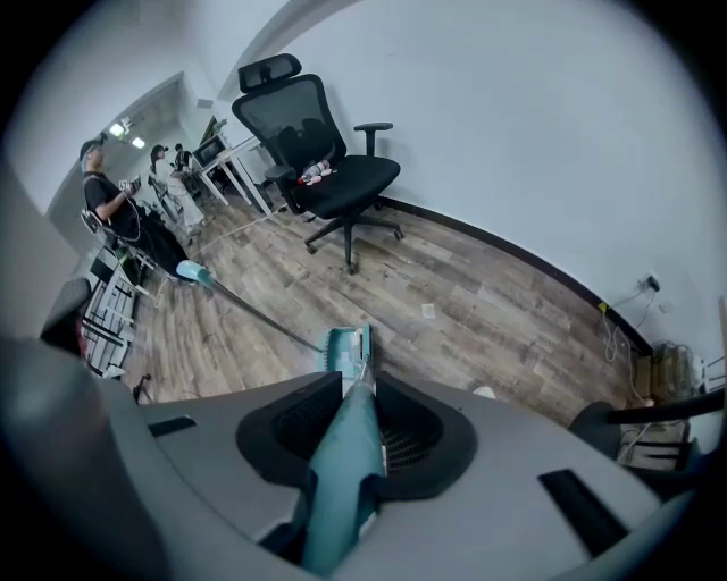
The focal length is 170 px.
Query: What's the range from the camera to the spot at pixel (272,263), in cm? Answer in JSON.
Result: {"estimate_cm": 125.8}
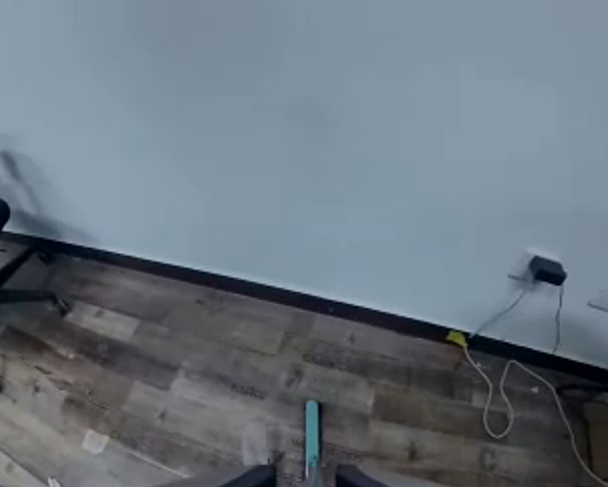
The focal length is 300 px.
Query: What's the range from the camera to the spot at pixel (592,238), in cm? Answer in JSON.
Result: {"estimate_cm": 53.5}
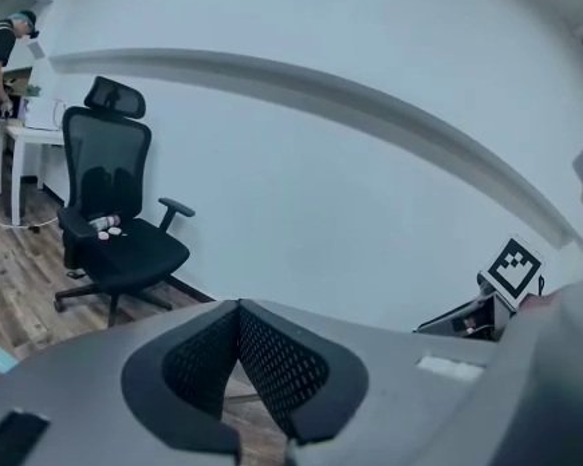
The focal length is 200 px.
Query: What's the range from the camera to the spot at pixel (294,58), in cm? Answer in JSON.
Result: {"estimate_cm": 72.5}
